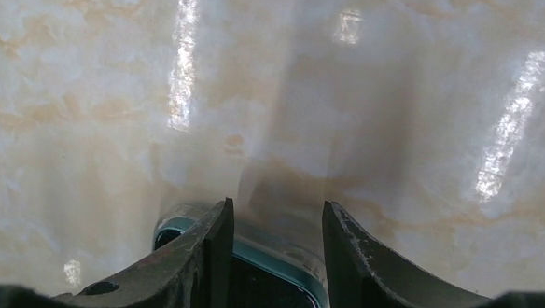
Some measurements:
**Question:** Quick one: depth of the spot at (x=275, y=238)? (in cm) Leave out the unit.
**Answer:** 16.3

**Question:** Quick sanity check: the spot at (x=356, y=161) more than 6.3 cm out from the camera?
**Answer:** Yep.

**Question:** Distance from camera to the spot at (x=343, y=86): does it exceed 30 cm?
**Answer:** Nope.

**Question:** camera to the spot at (x=223, y=267) distance pls
(in cm) Leave out the unit.
**Answer:** 11.8

**Question:** From the camera, how far is the spot at (x=537, y=198)? (in cm) Leave out the unit.
**Answer:** 12.6

**Question:** What's the spatial distance between the spot at (x=227, y=94) and the spot at (x=537, y=198)? (in cm) Leave out the unit.
**Answer:** 11.0

**Question:** Range to the spot at (x=259, y=44)? (in cm) Leave out the unit.
**Answer:** 13.8

**Question:** Estimate depth: the spot at (x=227, y=94). (in cm) Leave out the unit.
**Answer:** 14.8

